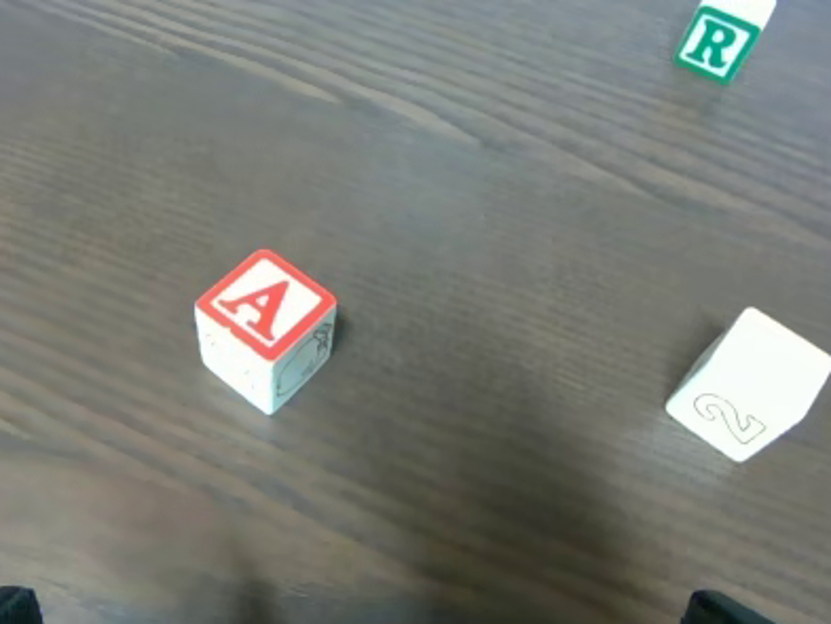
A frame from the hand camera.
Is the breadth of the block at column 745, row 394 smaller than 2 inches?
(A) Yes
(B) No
A
